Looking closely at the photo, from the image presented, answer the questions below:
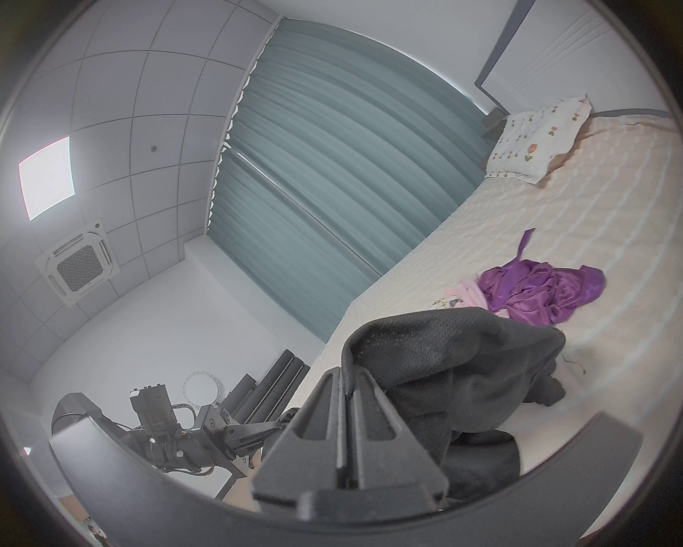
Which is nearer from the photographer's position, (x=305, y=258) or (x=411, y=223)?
(x=411, y=223)

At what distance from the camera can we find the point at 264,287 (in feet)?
9.237

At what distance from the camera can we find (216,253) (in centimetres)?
272.4

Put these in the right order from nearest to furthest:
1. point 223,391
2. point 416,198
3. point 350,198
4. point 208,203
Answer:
point 416,198 < point 350,198 < point 223,391 < point 208,203

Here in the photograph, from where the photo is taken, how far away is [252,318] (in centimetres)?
253.4

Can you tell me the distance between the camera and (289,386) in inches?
87.80

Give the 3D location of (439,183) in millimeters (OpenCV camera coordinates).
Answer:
(801, -736, 1302)

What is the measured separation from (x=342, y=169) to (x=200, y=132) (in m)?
1.758

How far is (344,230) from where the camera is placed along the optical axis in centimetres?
184.1

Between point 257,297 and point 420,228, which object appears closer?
point 420,228

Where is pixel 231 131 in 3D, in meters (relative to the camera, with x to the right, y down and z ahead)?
(-1.348, -1.756, 1.710)

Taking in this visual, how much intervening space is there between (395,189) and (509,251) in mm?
1252

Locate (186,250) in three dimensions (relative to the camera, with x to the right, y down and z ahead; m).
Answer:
(-2.599, -0.401, 2.520)

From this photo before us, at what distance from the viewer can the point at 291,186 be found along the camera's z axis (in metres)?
1.806

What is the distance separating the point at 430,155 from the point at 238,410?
10.627 feet

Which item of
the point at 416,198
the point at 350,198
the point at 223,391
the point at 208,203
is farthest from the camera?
the point at 208,203

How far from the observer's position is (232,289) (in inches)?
101.46

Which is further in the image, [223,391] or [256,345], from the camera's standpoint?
[256,345]

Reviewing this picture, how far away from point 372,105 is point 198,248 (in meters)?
3.140

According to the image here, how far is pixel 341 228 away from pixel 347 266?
16.69 inches

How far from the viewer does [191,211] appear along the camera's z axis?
7.192ft

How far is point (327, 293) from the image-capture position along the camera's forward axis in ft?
7.731

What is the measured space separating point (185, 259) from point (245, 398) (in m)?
2.507
